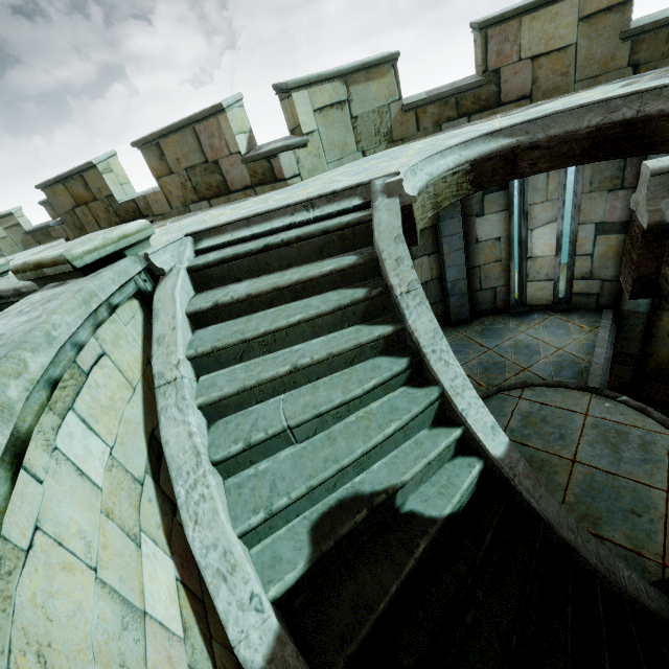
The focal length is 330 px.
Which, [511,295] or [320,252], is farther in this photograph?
[511,295]

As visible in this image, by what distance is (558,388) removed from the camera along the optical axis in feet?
20.3

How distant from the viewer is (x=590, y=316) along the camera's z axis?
761cm

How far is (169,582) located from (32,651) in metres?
1.28

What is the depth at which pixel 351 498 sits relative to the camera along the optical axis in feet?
8.71

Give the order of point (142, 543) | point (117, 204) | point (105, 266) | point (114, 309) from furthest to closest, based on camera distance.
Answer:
point (117, 204) > point (105, 266) > point (114, 309) > point (142, 543)

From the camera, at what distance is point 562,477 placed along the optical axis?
4.88m

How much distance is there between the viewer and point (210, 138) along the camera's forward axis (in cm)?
584

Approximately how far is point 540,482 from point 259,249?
11.3 feet

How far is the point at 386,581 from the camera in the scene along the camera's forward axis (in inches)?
92.2

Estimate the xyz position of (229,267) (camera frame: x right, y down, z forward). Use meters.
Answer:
(-1.11, -0.71, 3.54)

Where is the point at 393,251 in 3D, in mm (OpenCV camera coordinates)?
(548, -771, 3102)

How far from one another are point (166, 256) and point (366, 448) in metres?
2.85

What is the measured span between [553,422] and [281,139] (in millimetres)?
6780

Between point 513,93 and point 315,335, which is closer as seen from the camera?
point 315,335

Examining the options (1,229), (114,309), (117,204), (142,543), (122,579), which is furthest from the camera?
(1,229)

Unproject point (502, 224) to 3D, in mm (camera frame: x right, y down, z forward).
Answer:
(3719, -2444, 7414)

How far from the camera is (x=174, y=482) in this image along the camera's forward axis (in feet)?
8.17

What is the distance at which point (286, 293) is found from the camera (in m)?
3.32

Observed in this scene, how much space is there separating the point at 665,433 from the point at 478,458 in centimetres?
424

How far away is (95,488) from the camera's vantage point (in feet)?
6.26

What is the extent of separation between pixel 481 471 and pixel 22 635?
9.76 ft

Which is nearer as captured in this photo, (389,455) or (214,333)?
(389,455)
